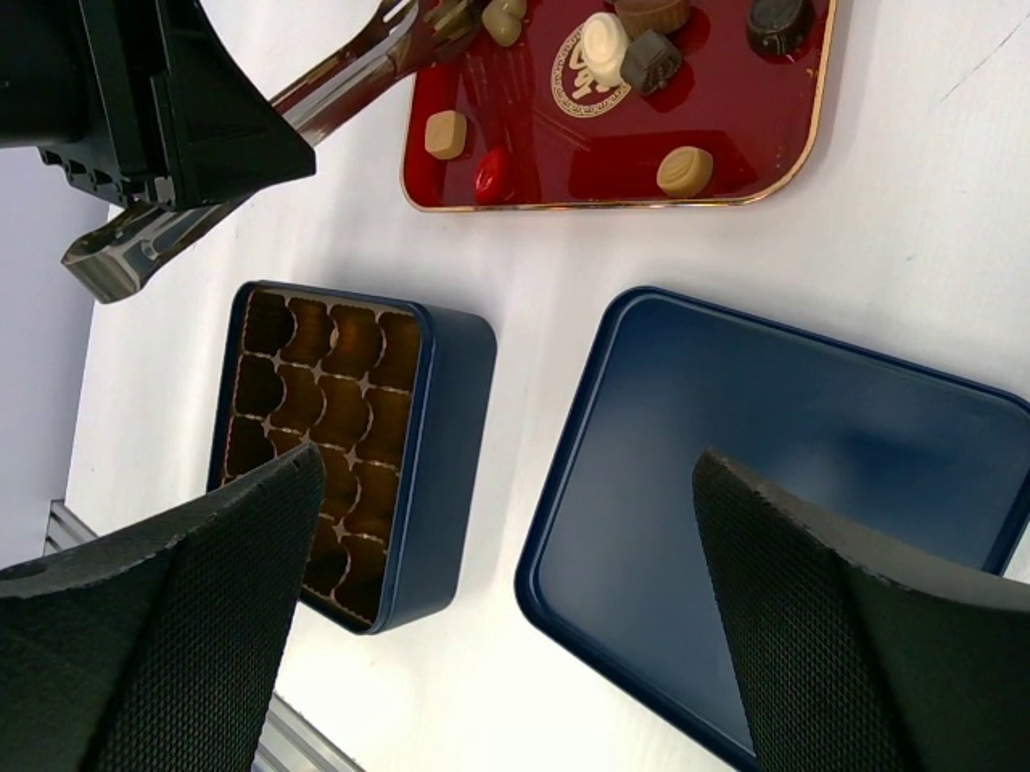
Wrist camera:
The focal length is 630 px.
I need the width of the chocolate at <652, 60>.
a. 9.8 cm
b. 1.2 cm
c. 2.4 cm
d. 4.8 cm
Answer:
c
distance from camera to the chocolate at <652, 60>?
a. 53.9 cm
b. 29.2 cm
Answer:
b
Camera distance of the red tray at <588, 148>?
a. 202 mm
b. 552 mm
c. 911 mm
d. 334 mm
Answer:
d
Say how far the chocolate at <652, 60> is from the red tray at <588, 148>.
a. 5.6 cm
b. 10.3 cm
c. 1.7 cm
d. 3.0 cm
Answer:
a
